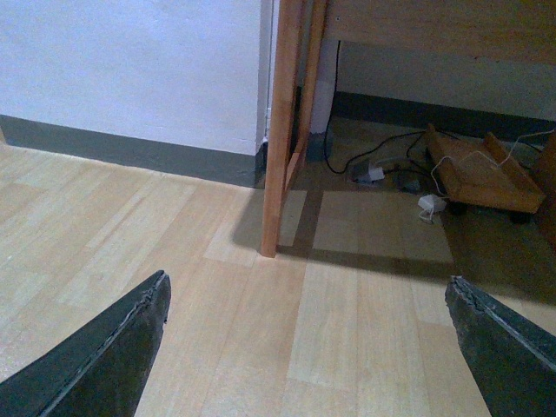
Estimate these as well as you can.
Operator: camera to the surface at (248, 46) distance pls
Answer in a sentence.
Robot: In camera coordinates, the surface at (248, 46) has a depth of 865 millimeters.
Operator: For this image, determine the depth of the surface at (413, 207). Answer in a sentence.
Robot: The camera is separated from the surface at (413, 207) by 1099 millimeters.
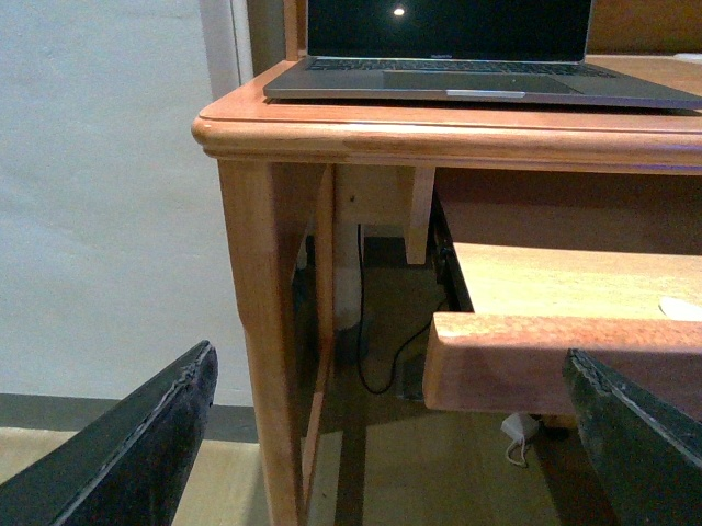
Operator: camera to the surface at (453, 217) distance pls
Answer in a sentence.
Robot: In camera coordinates, the surface at (453, 217) has a depth of 339 millimeters.
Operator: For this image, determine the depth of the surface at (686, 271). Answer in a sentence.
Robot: The camera is separated from the surface at (686, 271) by 285 millimeters.
